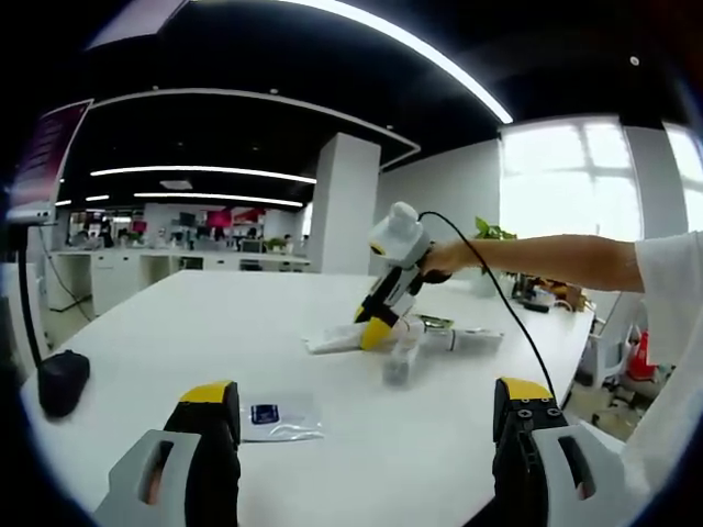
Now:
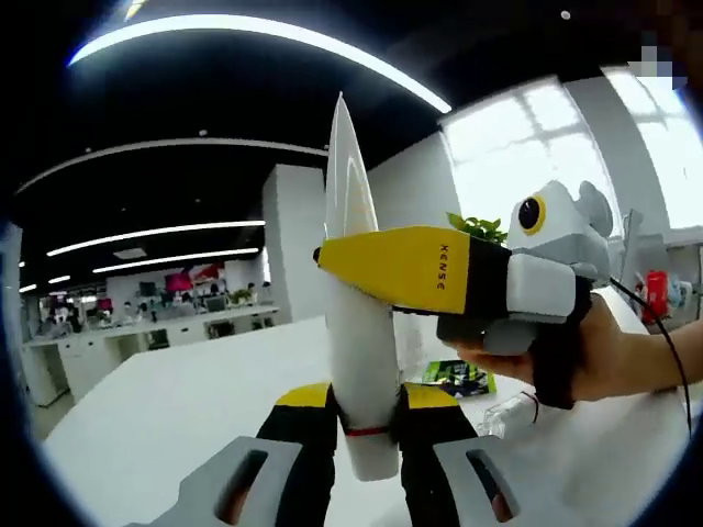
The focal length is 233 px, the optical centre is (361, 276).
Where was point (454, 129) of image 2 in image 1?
[511, 140]
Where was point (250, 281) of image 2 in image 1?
[288, 232]
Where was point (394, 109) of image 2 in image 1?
[459, 108]
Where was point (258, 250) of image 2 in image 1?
[302, 205]
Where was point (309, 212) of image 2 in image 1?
[359, 183]
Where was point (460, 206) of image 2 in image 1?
[499, 214]
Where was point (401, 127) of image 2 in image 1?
[463, 126]
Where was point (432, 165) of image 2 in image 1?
[483, 168]
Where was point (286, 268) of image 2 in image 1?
[326, 228]
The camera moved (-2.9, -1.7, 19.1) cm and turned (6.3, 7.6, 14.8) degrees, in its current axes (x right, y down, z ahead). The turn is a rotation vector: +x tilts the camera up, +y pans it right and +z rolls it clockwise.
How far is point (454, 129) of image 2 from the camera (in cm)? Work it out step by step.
Same point in image 1: (511, 140)
Lens distortion: too large to triangulate
Depth by eye ≈ 215.8 cm
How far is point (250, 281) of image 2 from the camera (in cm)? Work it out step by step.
Same point in image 1: (288, 232)
Lens distortion: too large to triangulate
Depth by eye ≈ 463.2 cm
